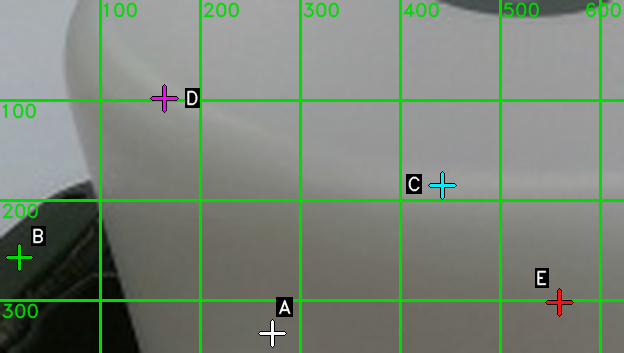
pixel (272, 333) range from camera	5.7 cm.
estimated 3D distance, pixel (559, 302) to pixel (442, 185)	1.1 cm.
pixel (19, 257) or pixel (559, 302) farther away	Pixel (19, 257).
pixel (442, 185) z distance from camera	4.7 cm.
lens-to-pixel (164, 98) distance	5.5 cm.
